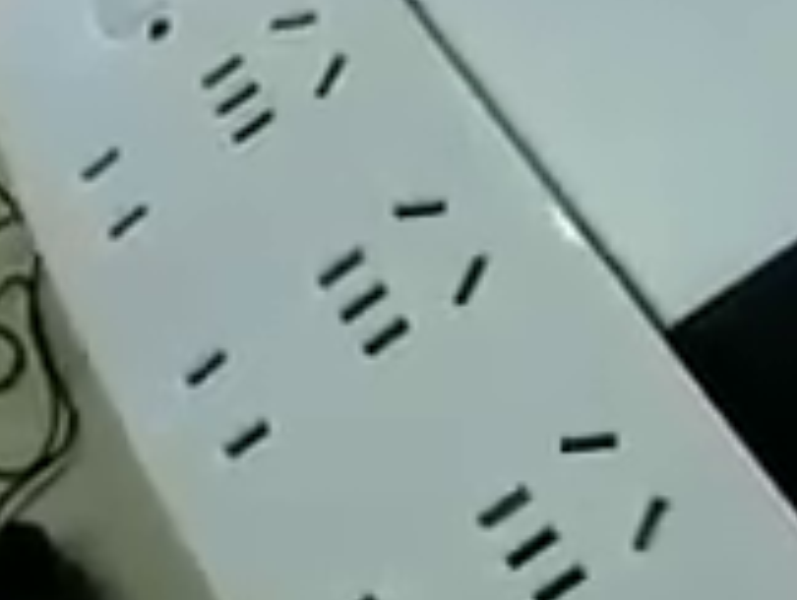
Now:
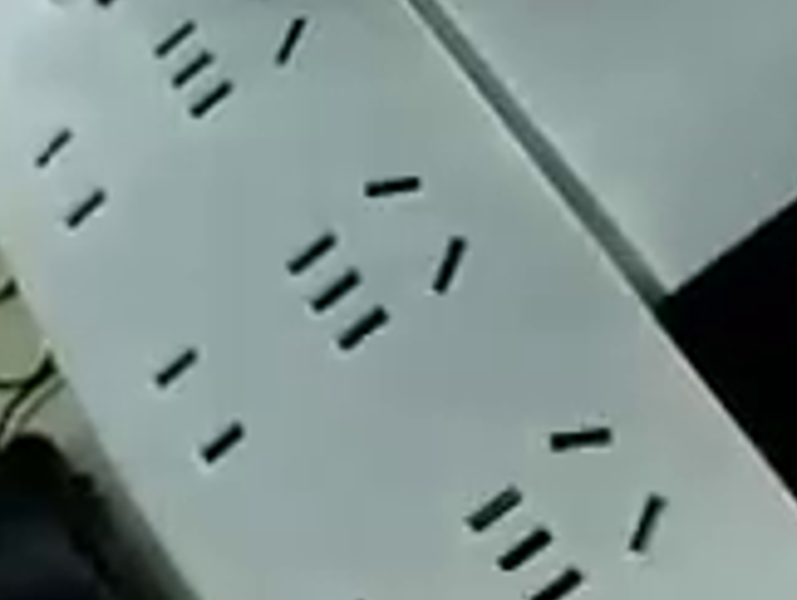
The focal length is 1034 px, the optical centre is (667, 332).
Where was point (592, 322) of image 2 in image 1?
[603, 338]
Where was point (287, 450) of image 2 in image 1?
[309, 448]
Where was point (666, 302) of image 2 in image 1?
[673, 328]
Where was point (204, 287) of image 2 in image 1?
[237, 296]
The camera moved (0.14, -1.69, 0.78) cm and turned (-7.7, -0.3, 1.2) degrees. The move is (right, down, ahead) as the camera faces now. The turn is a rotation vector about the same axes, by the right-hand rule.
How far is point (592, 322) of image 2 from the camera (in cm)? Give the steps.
Match in image 1: (603, 338)
Lens distortion: small
Without the rotation = (603, 338) rotated by (7.7, 0.3, -1.2) degrees = (607, 200)
Parallax in y = 200 - 322 = -122 px
Pixels from centre = 200 - 332 = -132 px
Depth = (focal length * move down - pixels from centre * move ahead) / parallax = (1034 * (-1.69) - (-132) * 0.78) / (-122) = (-1747.46 - (-102.96)) / (-122) = -1644.5 / (-122) = 13.5 cm
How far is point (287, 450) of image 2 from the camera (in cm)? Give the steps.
Match in image 1: (309, 448)
Lens distortion: too large to triangulate
Depth ≈ 13.0 cm
